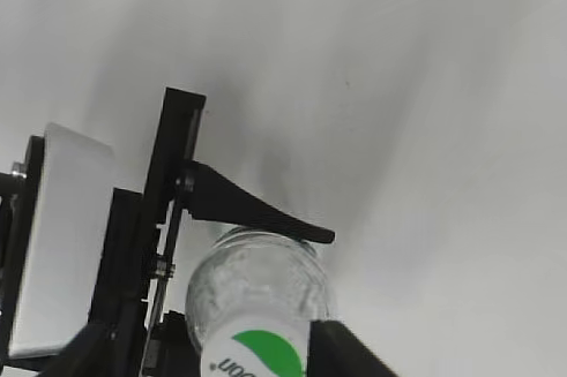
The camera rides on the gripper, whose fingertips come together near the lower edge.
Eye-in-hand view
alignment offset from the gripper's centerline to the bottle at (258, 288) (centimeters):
right 1.9 and down 3.0
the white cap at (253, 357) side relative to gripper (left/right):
right
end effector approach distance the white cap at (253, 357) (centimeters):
3.0
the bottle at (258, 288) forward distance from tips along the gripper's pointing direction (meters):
0.087
